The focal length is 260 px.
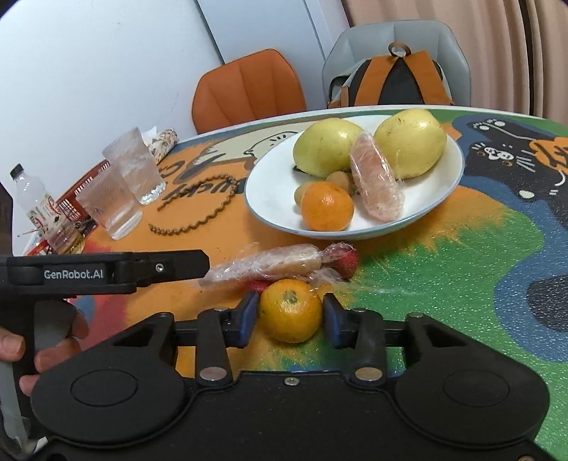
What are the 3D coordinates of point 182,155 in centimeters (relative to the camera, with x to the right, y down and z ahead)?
(-25.9, -18.6, 57.0)

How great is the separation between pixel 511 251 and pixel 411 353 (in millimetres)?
151

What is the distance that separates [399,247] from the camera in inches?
7.53

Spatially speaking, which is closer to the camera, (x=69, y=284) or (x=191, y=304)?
(x=69, y=284)

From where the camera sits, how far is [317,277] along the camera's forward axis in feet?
0.54

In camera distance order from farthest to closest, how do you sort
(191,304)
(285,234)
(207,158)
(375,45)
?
(375,45) → (207,158) → (285,234) → (191,304)

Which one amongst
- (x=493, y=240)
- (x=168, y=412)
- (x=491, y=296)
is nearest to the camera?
(x=168, y=412)

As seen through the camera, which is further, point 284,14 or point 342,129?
point 284,14

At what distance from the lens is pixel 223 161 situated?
43.2 cm

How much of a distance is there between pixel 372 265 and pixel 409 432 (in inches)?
6.13

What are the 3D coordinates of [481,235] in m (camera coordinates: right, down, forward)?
(0.149, 0.002, 0.169)

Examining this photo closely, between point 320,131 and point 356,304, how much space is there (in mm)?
158

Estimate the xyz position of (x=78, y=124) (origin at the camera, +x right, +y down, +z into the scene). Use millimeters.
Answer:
(-694, -356, 594)

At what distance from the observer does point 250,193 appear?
24.2 centimetres

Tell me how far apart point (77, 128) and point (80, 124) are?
19mm

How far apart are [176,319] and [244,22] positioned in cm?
119.6

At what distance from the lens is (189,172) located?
458 mm

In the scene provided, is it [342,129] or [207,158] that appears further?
[207,158]

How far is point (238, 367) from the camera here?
15.9 cm

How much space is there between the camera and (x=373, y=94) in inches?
23.56

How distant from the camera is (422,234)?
0.19 metres

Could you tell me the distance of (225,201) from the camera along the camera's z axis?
1.045ft

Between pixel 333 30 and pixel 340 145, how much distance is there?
986mm
